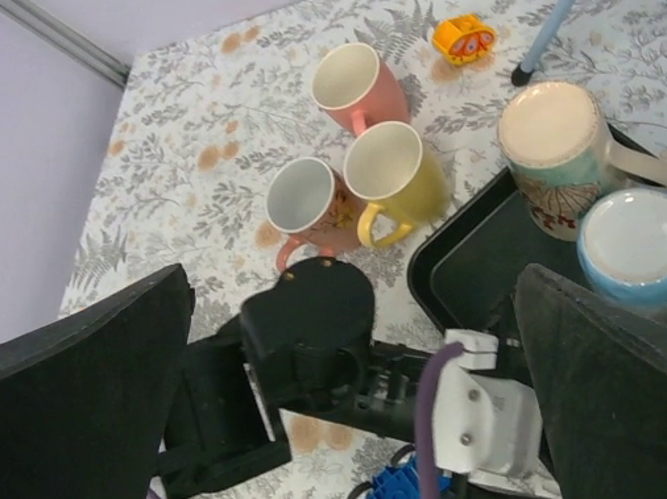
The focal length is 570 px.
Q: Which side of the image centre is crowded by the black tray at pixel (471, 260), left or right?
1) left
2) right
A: 2) right
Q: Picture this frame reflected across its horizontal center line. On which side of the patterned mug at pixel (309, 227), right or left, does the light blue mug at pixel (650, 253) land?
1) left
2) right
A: 2) right
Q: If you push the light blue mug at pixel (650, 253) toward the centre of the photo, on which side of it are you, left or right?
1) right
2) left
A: 1) right
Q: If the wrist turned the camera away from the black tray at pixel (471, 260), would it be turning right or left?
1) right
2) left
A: 2) left
